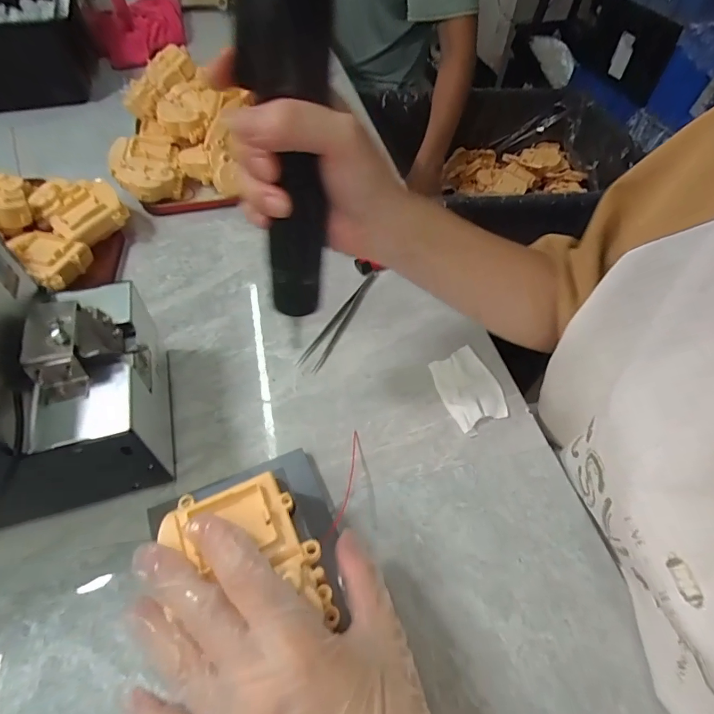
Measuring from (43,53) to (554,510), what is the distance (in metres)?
0.799

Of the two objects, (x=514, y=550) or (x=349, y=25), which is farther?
(x=349, y=25)

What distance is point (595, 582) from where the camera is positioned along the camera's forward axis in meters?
0.269

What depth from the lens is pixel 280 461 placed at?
0.300 meters

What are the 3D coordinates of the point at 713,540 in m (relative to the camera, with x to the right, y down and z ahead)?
(0.154, 0.079, 0.181)

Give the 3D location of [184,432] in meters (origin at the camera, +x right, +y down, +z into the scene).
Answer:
(-0.132, 0.058, 0.323)

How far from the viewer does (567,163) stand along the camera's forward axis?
92.6 centimetres

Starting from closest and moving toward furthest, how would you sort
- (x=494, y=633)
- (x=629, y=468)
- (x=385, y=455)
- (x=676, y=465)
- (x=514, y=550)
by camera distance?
(x=676, y=465) < (x=629, y=468) < (x=494, y=633) < (x=514, y=550) < (x=385, y=455)

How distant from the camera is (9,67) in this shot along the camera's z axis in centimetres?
57.6

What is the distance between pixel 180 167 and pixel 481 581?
0.513 m

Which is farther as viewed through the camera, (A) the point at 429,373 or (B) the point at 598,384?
(A) the point at 429,373

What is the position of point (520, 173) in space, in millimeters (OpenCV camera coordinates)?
(351, -393, 903)

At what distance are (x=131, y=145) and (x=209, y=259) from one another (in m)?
0.177

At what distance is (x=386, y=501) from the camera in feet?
0.968

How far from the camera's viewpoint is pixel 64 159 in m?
0.604

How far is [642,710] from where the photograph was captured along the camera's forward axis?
23.1cm

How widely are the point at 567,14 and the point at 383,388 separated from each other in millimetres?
2618

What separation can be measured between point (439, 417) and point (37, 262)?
0.380 metres

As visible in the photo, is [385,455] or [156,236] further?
[156,236]

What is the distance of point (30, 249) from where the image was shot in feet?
1.273

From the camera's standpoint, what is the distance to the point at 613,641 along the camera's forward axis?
25.0 centimetres

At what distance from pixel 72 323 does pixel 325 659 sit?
0.741ft

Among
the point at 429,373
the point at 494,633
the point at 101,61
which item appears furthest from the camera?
the point at 101,61
